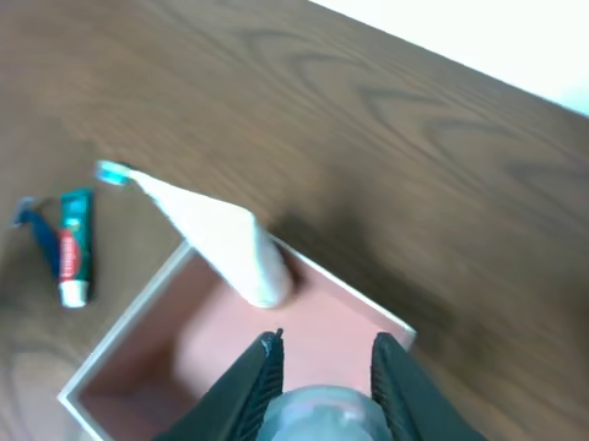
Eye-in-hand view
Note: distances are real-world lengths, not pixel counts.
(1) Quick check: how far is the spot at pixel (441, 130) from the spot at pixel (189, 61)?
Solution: 35.4 cm.
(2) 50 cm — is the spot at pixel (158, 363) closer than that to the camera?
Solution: Yes.
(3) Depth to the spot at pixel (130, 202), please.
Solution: 48.3 cm.
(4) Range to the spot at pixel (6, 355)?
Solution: 43.2 cm.
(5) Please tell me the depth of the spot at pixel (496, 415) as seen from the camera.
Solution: 32.8 cm.
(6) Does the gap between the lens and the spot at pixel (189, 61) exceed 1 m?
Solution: No.
